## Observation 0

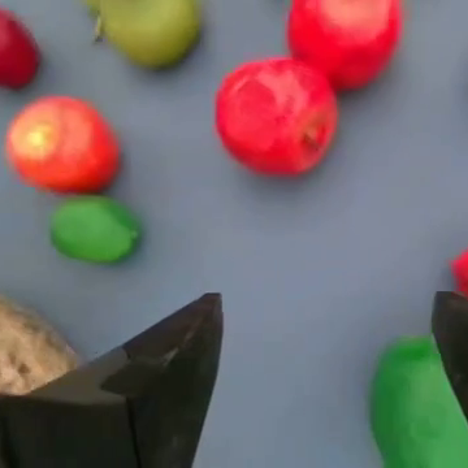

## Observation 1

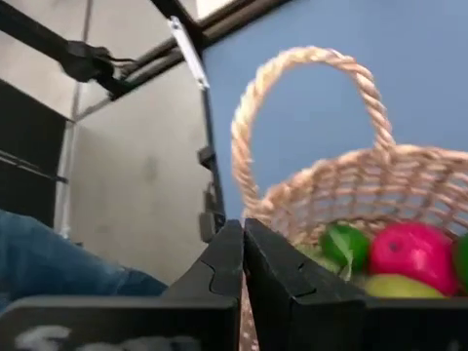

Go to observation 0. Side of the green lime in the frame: left.
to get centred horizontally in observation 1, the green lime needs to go left.
